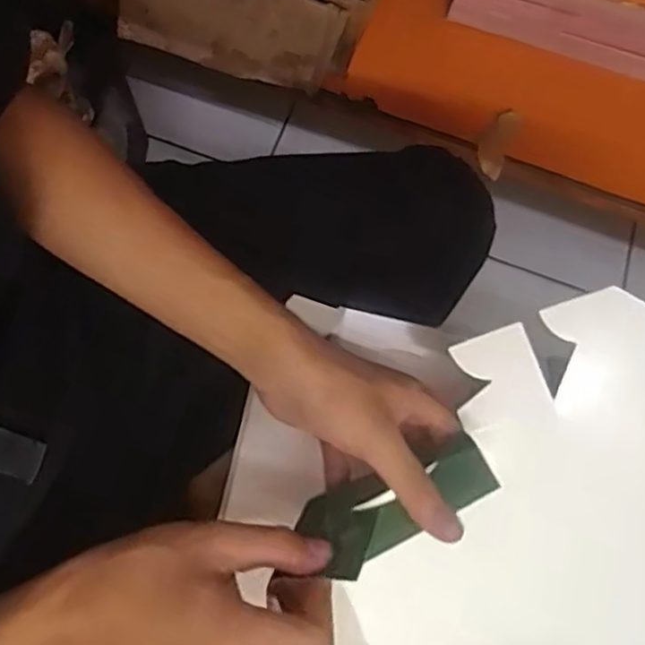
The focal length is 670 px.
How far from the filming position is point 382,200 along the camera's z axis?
56.4 centimetres

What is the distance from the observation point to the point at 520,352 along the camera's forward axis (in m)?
0.452

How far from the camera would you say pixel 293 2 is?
0.636 metres

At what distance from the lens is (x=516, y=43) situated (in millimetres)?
835

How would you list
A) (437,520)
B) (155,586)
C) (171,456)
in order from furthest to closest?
(171,456) > (437,520) > (155,586)

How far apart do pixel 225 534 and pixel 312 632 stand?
62mm

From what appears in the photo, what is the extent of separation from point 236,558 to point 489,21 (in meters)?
0.721

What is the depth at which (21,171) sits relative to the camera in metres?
0.360

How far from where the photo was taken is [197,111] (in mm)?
1124

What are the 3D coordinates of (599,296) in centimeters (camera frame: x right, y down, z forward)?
(17.4, -2.2, 43.3)

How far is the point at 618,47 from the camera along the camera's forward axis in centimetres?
79.6

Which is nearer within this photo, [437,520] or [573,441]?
[437,520]

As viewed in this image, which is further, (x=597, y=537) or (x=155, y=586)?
(x=597, y=537)

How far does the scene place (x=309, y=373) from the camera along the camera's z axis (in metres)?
0.412

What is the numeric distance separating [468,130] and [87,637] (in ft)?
2.093

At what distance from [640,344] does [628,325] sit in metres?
0.016

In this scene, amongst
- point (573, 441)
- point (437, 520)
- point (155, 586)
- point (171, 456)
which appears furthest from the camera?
point (171, 456)

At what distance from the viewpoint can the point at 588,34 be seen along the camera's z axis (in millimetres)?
789

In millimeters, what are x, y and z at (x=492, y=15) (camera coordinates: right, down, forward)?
(223, -402, 808)

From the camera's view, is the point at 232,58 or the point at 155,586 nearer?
the point at 155,586

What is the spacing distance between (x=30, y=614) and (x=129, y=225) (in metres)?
0.196

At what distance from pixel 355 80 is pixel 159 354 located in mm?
442

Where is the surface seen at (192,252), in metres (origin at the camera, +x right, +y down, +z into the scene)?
(-0.079, -0.046, 0.402)
